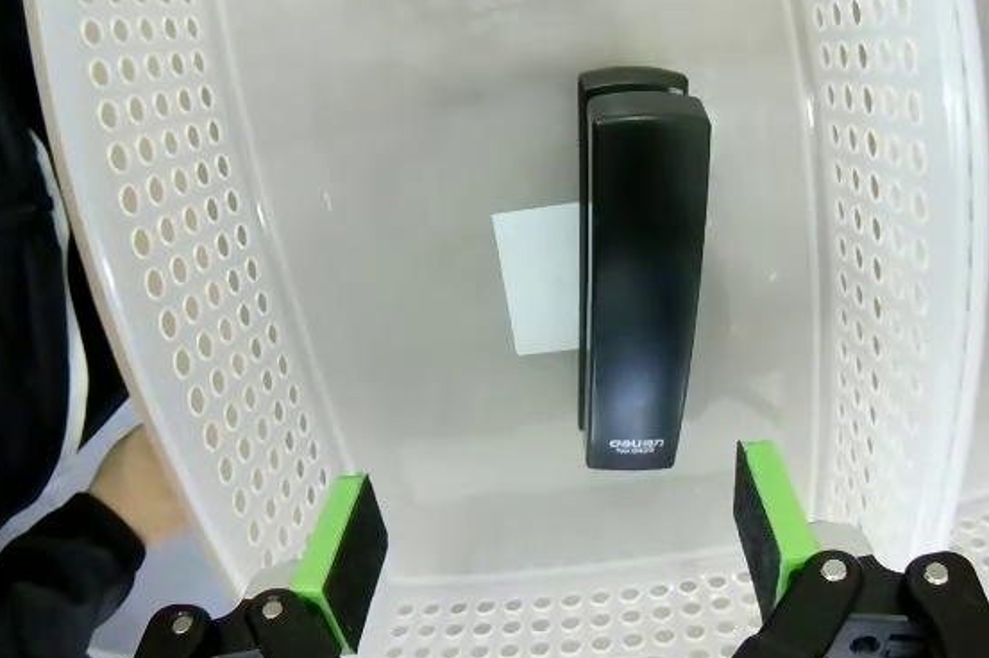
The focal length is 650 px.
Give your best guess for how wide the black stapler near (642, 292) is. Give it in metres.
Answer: 0.031
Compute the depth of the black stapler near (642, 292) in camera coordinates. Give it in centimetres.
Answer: 16.2
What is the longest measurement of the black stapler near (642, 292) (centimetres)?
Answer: 11.9
